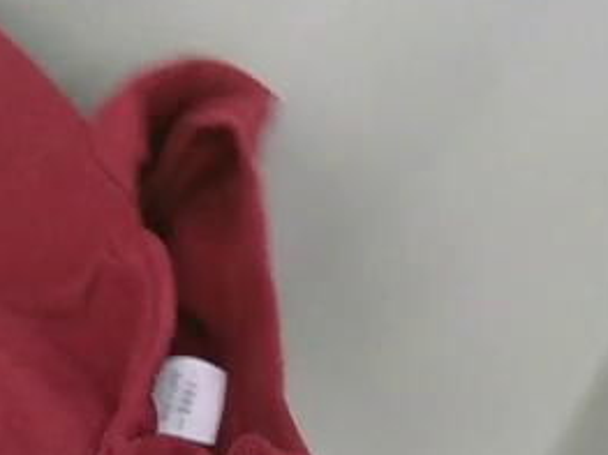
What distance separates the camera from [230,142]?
0.316 metres

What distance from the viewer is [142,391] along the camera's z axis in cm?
20.2

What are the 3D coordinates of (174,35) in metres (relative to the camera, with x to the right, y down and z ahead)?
(-0.056, -0.081, 0.403)

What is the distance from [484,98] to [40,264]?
0.758 ft

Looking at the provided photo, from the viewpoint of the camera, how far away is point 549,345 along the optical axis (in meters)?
0.430

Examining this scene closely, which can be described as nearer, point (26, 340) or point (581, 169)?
point (26, 340)

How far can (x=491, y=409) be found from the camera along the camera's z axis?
0.417 metres

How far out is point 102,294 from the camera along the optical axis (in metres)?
0.281

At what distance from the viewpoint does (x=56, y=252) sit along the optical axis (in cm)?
30.3

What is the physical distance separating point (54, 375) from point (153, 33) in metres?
0.186

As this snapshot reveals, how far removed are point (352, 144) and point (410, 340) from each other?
92 millimetres

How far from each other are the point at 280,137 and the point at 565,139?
0.459ft

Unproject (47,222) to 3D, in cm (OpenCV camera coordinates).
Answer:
(-8.7, -0.1, 30.7)

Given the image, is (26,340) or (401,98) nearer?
(26,340)

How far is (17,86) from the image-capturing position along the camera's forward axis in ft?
1.048

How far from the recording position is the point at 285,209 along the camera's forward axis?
1.327ft

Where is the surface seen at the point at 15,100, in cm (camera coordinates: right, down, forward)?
(-10.0, -4.4, 31.8)

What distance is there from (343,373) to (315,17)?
0.159 m

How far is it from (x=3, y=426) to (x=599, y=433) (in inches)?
11.51

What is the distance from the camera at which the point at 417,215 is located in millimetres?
421
